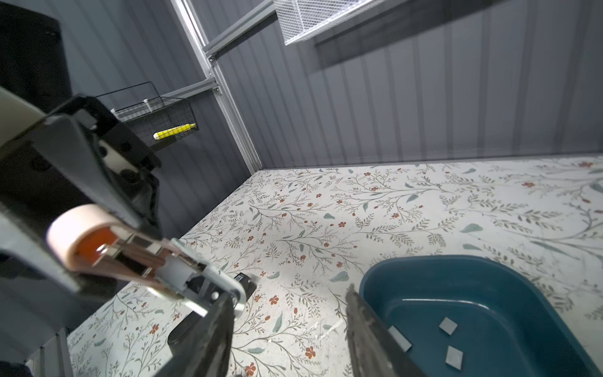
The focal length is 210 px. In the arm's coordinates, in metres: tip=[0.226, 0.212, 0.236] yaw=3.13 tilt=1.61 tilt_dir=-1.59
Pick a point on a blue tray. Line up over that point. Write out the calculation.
Blue tray: at (513, 338)
Where the gripper would land: below the image
Error right in the image ≈ 0.175 m
Error up in the image ≈ 0.070 m
Image right, in the arm's axes = (cos(yaw), sin(yaw)) = (cos(3.13), sin(3.13)) = (-1.000, 0.012)
Image up, in the arm's axes = (-sin(yaw), cos(yaw)) = (-0.012, -1.000)
Move = error right × image right + error up × image up = 0.175 × (-1.000, 0.012) + 0.070 × (-0.012, -1.000) = (-0.176, -0.068) m
Target = tip + move = (0.226, 0.212) + (-0.176, -0.068) = (0.050, 0.144) m
Length of the move = √((-0.176)² + (-0.068)²) = 0.189 m
Lined up already (within 0.02 m)? 0.189 ≥ 0.02, so no
